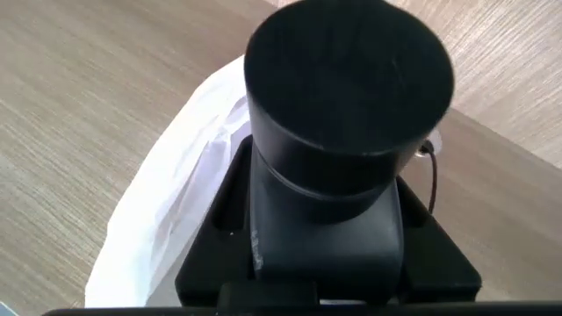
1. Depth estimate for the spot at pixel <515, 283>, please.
The depth is 0.308 m.
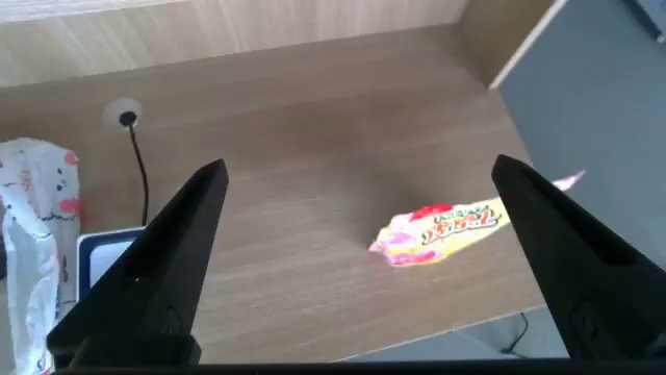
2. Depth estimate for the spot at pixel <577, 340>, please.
The depth is 0.080 m.
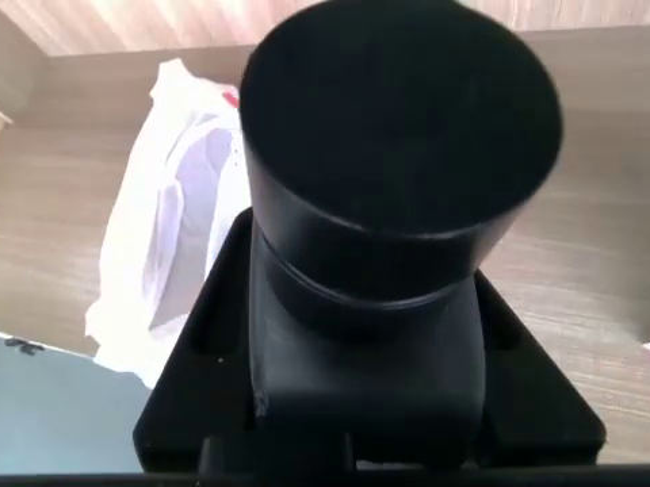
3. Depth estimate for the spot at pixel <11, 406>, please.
The depth is 1.253 m.
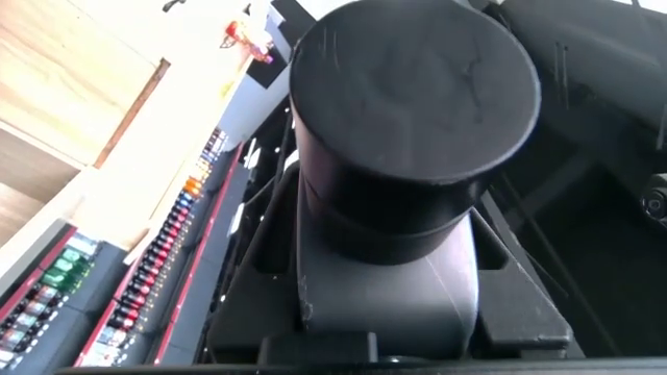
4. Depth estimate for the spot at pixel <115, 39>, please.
The depth is 0.581 m.
